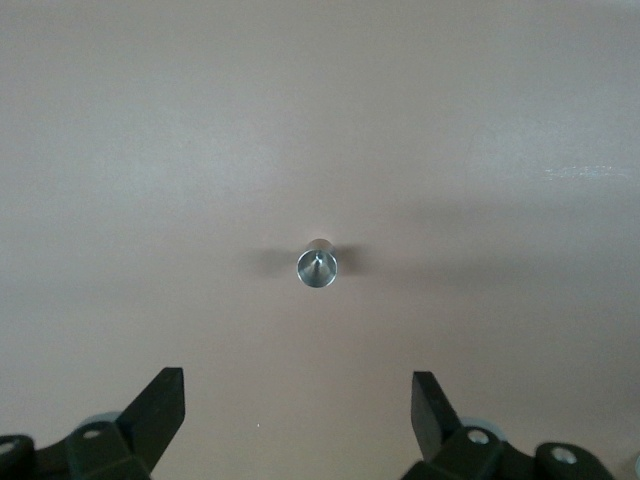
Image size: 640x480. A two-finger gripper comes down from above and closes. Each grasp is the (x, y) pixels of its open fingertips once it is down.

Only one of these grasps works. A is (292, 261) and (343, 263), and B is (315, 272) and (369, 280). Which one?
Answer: A

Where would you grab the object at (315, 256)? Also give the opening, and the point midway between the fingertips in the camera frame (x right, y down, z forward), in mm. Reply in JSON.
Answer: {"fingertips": [[291, 259], [344, 269]], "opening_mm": 70, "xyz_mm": [-7, 26, 503]}

